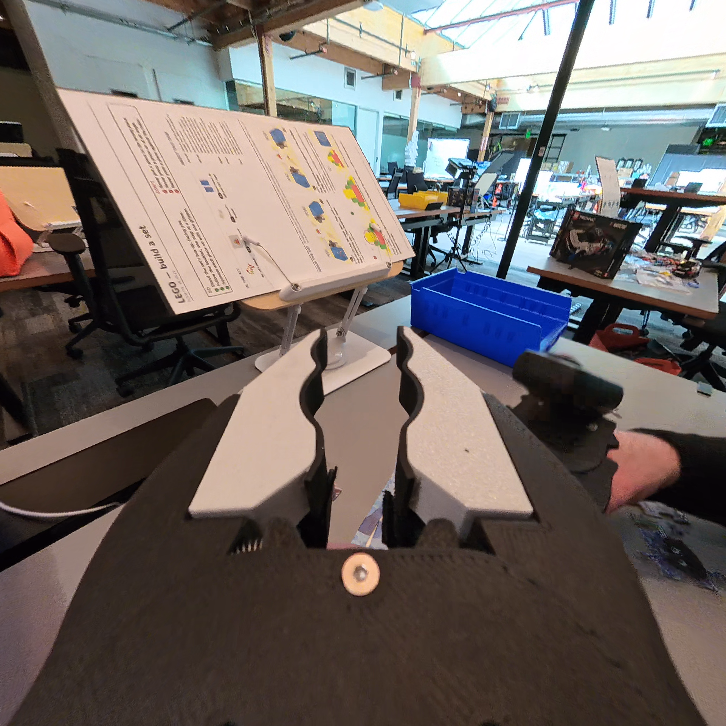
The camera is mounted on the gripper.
1. Estimate depth: point x=284, y=373.
Along the camera's viewing axis, point x=284, y=373 is 0.10 m out.
2. For this image, is point x=348, y=219 less than 1 m away from the camera?
Yes.
3. I'd like the distance from the camera to point x=76, y=69.
The camera's distance to point x=76, y=69 comes out to 4.79 m.
